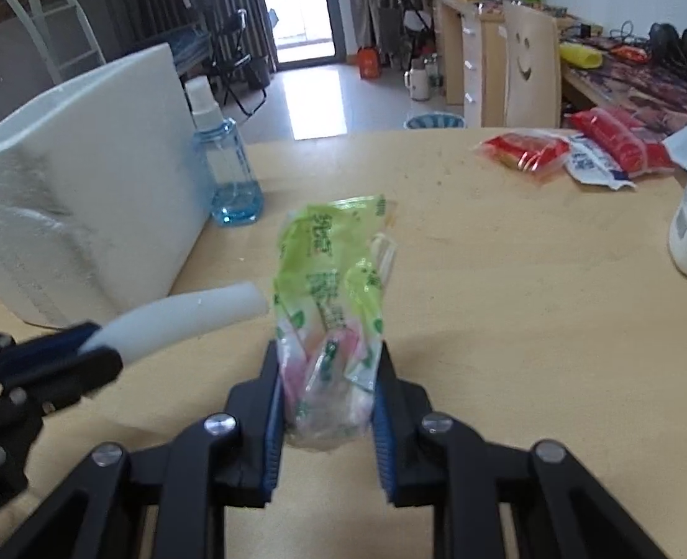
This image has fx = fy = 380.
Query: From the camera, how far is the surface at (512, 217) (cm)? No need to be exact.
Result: approximately 28 centimetres
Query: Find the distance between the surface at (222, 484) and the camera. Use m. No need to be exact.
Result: approximately 0.07 metres
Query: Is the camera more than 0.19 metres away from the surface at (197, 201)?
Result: yes
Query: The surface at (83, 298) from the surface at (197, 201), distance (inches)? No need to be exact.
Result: approximately 5 inches
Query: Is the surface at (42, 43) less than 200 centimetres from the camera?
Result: yes
